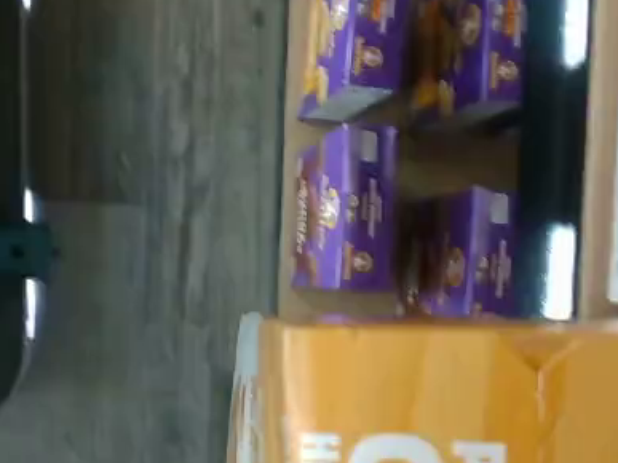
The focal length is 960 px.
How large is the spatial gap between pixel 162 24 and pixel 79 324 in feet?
1.111

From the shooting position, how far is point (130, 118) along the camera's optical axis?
3.445ft

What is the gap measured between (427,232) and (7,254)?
43.1 cm

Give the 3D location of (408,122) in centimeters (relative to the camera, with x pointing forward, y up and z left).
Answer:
(103.8, 11.6, -10.5)

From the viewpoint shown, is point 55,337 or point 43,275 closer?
point 43,275

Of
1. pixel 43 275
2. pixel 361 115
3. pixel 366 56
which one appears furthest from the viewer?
pixel 361 115

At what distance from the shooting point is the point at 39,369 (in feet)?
3.334

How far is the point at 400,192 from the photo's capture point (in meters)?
1.037

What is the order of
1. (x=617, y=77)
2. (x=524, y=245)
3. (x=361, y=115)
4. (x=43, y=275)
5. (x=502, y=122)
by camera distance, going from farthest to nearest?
(x=361, y=115)
(x=502, y=122)
(x=43, y=275)
(x=524, y=245)
(x=617, y=77)

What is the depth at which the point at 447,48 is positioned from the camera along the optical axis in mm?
938

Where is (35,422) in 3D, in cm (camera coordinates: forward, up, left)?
(101.2, -20.3, 29.2)

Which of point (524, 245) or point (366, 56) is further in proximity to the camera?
point (366, 56)

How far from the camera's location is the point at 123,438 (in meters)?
1.031

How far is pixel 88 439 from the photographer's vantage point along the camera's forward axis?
102.2cm

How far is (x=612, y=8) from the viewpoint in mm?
368

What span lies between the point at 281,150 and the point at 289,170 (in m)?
0.078

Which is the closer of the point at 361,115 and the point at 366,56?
the point at 366,56

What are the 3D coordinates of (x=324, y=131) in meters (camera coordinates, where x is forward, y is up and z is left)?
(1.020, 0.105, -0.017)

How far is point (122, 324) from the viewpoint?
1037 millimetres

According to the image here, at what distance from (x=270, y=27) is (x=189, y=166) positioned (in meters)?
0.180

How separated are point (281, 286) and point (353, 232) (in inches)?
8.54

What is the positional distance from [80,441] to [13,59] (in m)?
0.470

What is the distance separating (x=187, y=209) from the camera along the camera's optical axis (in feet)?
3.473
